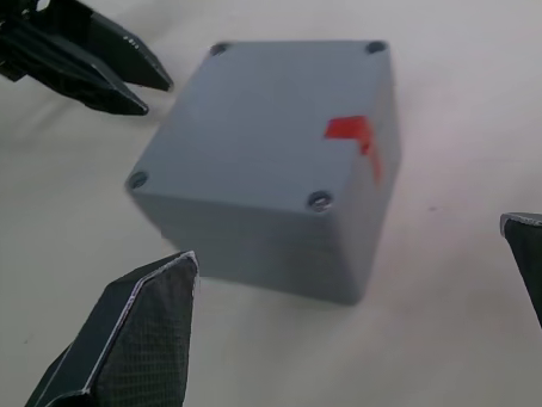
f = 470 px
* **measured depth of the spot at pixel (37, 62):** 23.0 centimetres
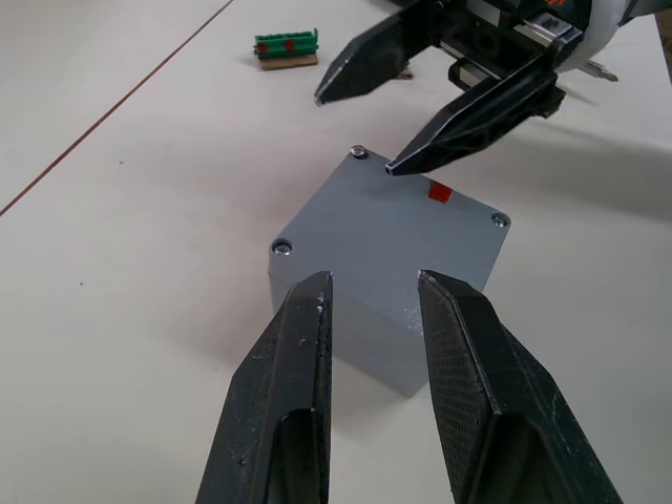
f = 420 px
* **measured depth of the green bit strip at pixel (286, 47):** 30.7 centimetres
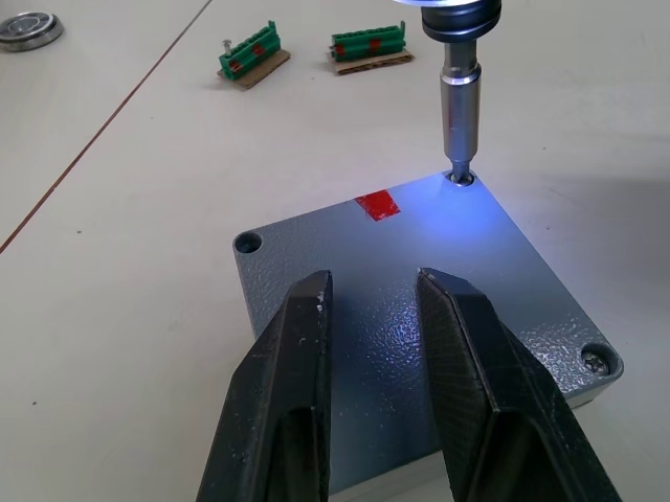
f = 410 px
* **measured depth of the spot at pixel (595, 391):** 9.3 centimetres
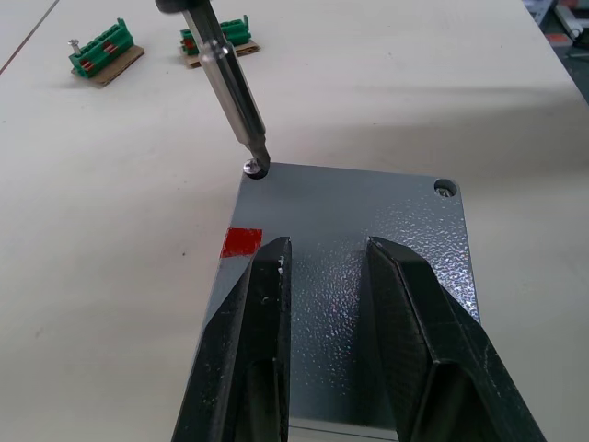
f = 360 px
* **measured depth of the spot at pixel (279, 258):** 8.2 centimetres
